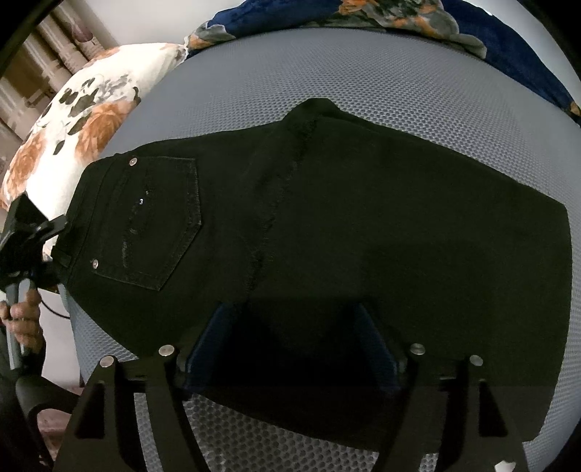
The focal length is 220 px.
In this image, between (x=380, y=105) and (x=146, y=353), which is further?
(x=380, y=105)

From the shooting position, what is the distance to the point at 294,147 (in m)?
0.159

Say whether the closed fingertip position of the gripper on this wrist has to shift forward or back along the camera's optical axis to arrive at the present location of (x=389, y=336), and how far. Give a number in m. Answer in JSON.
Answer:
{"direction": "back", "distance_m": 0.049}

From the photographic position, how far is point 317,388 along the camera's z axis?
0.105 m

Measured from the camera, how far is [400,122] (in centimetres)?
15.7

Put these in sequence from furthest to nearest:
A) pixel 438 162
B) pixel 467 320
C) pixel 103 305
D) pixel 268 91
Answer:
pixel 268 91
pixel 103 305
pixel 438 162
pixel 467 320

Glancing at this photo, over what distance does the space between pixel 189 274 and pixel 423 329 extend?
15.5cm

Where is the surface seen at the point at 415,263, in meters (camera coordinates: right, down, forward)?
(0.074, 0.010, 0.117)

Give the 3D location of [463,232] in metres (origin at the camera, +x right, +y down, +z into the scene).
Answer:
(0.114, -0.009, 0.114)

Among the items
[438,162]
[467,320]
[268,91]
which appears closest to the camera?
[467,320]

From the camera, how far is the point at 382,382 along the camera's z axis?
0.213ft

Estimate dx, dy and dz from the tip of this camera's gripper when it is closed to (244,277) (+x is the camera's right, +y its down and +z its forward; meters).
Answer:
(-0.029, -0.017, 0.007)

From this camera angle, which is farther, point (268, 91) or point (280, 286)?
point (268, 91)

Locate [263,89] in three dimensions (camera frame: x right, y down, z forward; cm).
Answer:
(-3.0, -18.3, 21.4)

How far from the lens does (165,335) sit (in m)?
0.135

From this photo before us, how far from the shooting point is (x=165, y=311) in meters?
0.141

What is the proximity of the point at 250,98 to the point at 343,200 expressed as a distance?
17.6 cm

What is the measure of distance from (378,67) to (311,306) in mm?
281

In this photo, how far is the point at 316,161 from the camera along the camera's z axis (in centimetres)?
15.3

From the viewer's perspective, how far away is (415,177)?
0.436 ft

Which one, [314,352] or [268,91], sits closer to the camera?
[314,352]

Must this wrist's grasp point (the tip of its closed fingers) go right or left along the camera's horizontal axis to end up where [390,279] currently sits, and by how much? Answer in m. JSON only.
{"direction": "right", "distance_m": 0.056}

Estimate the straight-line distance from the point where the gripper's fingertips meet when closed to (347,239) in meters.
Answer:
0.053

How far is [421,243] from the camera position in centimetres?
11.9

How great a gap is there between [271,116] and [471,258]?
206 mm

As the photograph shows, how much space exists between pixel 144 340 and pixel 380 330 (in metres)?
0.165

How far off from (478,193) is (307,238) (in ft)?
0.439
